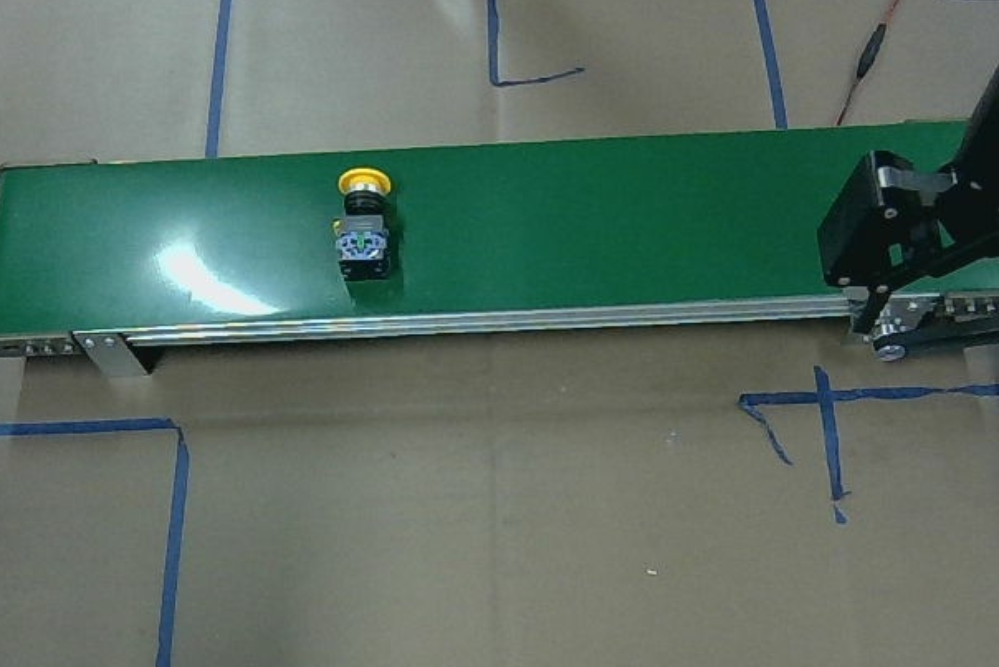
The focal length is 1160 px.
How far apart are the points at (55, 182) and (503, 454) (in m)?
0.413
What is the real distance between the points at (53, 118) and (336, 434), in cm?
41.7
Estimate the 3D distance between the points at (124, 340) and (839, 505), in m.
0.544
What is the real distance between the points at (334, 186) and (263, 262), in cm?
8.5
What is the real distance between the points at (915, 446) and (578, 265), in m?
0.284
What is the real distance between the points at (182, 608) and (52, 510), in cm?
13.4
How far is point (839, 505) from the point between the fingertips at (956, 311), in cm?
31.3
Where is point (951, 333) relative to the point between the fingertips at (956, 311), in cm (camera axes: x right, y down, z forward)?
12.2, -1.4, 30.1
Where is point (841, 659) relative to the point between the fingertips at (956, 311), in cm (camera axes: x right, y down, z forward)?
2.5, 21.4, 25.2
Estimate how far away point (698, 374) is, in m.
0.891
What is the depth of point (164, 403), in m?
0.905
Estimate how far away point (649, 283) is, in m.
0.840
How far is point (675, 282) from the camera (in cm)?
84.2
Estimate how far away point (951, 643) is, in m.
0.796
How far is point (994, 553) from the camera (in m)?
0.822
